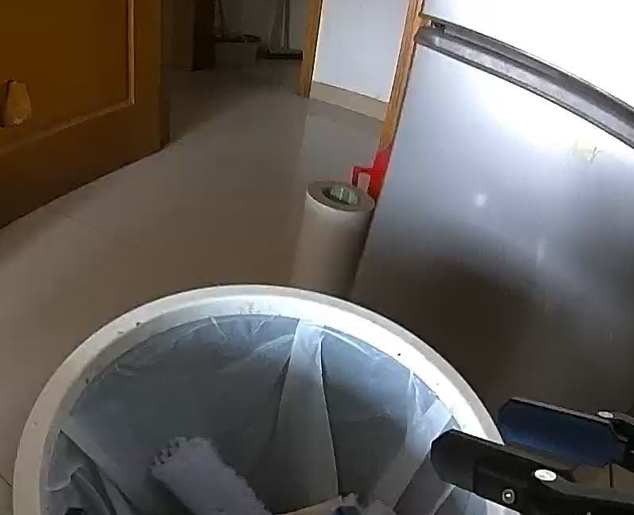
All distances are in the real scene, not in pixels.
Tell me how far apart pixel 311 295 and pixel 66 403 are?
0.157 meters

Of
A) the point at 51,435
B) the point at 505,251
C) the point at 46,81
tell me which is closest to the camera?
the point at 51,435

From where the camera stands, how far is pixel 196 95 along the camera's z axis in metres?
2.240

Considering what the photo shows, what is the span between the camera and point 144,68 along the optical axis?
1.364 m

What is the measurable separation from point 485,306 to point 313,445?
0.426 m

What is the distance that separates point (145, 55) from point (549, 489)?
1.516 meters

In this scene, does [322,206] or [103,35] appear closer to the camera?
[322,206]

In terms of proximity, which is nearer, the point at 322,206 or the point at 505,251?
the point at 505,251

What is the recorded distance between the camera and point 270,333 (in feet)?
0.992

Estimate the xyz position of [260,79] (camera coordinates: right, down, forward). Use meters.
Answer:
(-0.271, -1.048, 2.718)

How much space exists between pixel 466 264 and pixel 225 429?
1.495 feet

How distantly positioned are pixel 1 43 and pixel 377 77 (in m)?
1.772

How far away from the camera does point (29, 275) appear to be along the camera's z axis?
0.956 metres

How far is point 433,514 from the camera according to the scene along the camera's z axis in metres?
0.256

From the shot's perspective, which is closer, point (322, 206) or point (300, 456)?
point (300, 456)

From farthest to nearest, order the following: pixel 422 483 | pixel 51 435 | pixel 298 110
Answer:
pixel 298 110 > pixel 422 483 > pixel 51 435

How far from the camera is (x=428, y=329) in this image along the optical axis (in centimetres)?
73.5

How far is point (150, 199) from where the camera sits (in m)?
1.313

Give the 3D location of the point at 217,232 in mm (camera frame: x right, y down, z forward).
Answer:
(-246, -65, 1227)

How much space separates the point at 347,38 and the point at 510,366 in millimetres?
2027

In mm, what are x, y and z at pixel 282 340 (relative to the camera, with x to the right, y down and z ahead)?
(-22, 52, 305)

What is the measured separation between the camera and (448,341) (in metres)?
0.724

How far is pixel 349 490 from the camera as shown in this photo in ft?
1.085
